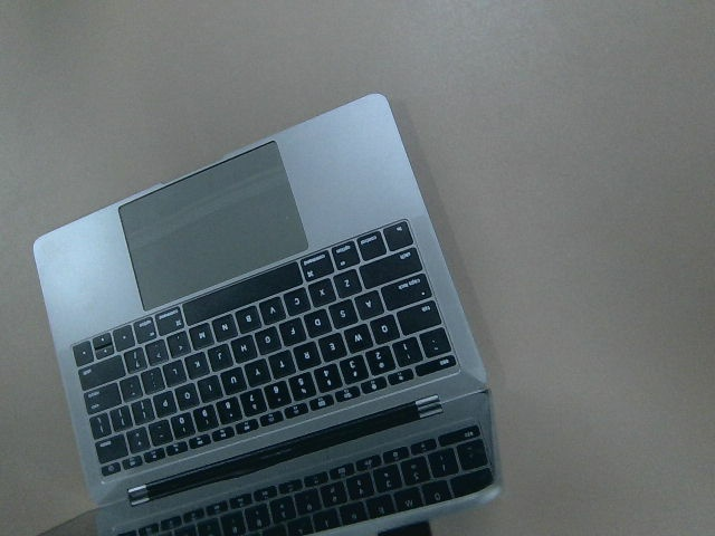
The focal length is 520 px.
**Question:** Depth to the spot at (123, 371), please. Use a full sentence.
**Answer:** The distance from the camera to the spot at (123, 371) is 0.384 metres.

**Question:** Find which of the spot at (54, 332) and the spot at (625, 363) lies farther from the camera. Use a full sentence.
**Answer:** Of the spot at (54, 332) and the spot at (625, 363), the one sitting further away is the spot at (54, 332).

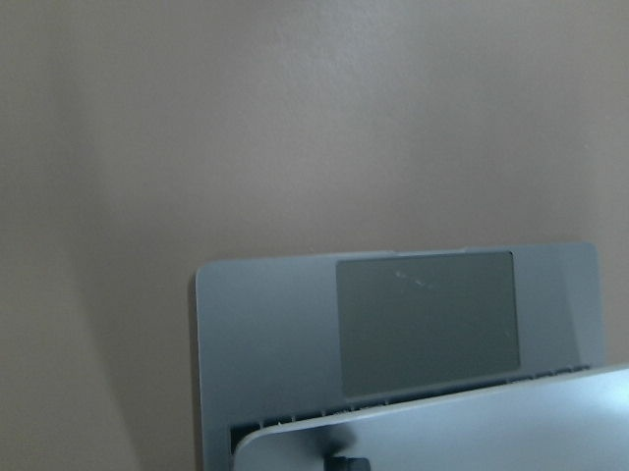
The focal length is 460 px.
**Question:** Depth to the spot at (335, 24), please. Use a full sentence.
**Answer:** The distance from the camera to the spot at (335, 24) is 0.301 metres.

